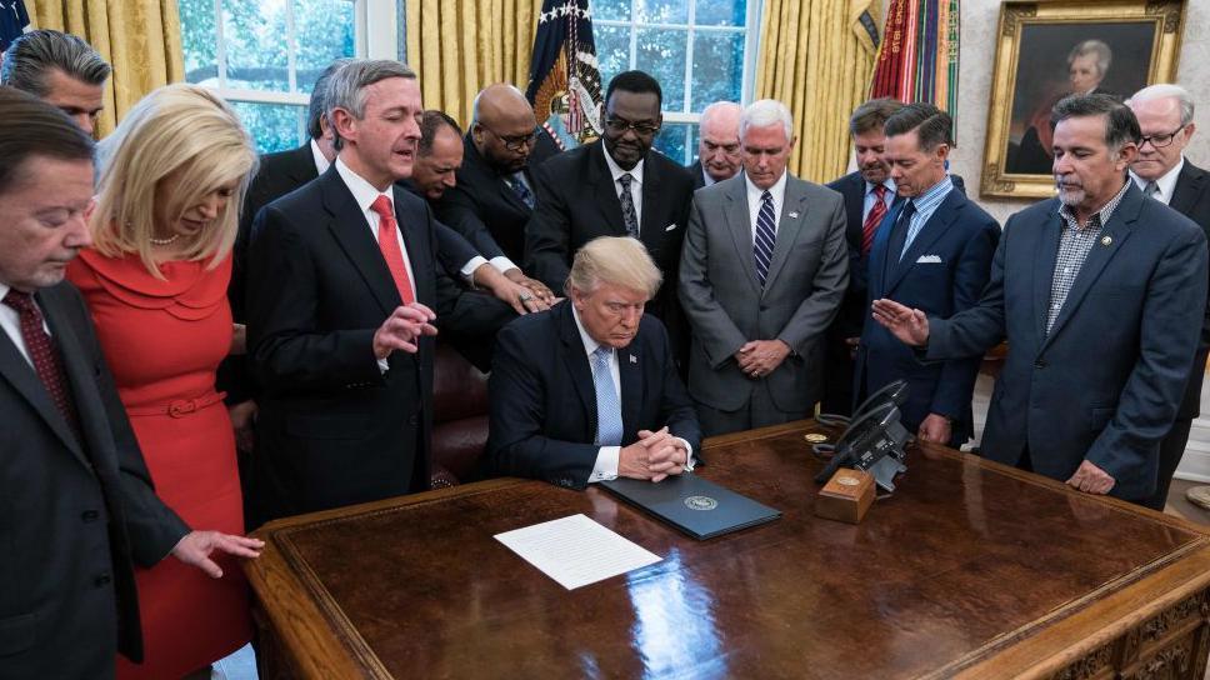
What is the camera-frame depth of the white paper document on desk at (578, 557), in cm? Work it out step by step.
Opposite edges: (494, 536), (661, 560)
True span parallel to the image plane ≈ 36.5 cm
Span in the image = √((661 - 494)² + (560 - 536)²) = 169 px
Focal length ≈ 860 px
Distance = focal length × true span / span in the image = 860 × 36.5 / 169 = 185.7 cm
